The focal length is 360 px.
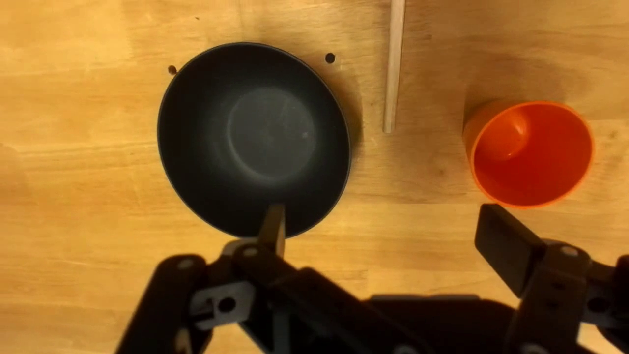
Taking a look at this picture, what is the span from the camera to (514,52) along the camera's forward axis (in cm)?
30.7

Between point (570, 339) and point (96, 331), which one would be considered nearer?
point (570, 339)

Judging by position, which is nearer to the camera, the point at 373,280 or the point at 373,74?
the point at 373,74

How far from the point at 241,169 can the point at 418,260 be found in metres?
0.21

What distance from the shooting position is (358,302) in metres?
0.09

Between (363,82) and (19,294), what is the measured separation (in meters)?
0.56

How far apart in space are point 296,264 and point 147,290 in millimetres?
330

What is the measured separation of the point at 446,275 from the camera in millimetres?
387

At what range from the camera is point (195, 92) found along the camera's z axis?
33.8 cm

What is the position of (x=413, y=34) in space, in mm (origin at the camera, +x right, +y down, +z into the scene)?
(85, -126, 316)

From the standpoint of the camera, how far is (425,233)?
1.231 ft

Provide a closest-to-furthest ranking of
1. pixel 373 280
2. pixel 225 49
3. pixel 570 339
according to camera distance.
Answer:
1. pixel 570 339
2. pixel 225 49
3. pixel 373 280

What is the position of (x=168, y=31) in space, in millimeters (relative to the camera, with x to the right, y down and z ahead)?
(-145, -144, 354)

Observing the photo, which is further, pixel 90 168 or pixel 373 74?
pixel 90 168

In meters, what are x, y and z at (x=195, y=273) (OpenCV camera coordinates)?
(-0.035, 0.027, 0.103)

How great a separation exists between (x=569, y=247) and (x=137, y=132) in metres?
0.40

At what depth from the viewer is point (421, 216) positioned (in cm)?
37.0

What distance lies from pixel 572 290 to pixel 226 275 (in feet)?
0.31

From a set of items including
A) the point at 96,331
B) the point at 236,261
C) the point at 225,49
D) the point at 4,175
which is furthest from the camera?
the point at 96,331

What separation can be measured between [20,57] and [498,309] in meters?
0.50

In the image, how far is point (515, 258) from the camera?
13.1 centimetres

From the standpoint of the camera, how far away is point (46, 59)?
388 millimetres

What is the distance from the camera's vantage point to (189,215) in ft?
1.38
